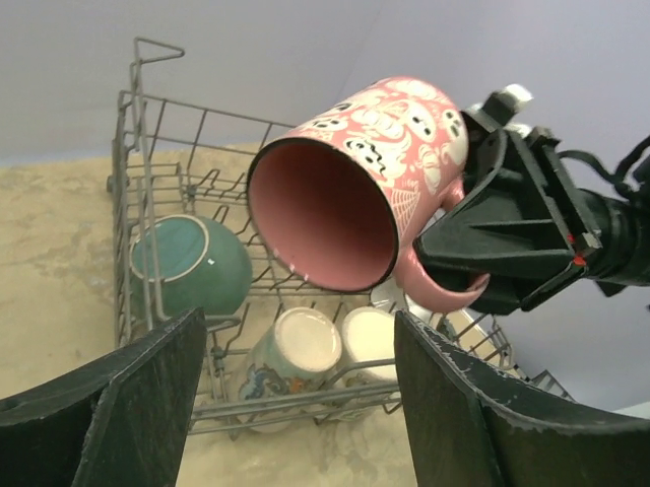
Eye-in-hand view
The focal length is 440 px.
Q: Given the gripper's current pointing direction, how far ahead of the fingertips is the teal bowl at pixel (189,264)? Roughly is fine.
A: The teal bowl at pixel (189,264): 22 centimeters.
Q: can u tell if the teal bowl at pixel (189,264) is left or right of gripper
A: My answer: left.
